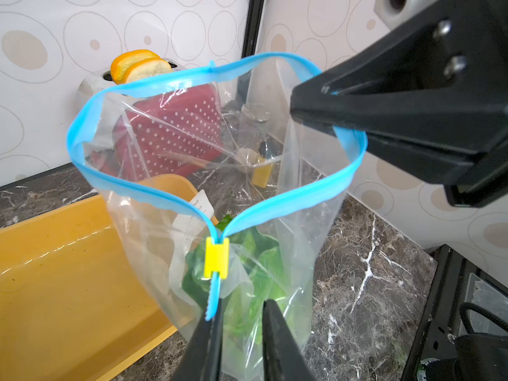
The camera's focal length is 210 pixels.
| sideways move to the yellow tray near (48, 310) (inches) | left by 11.3 |
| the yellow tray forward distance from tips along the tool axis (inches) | 5.6 |
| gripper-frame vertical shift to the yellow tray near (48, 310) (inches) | down by 8.0 |
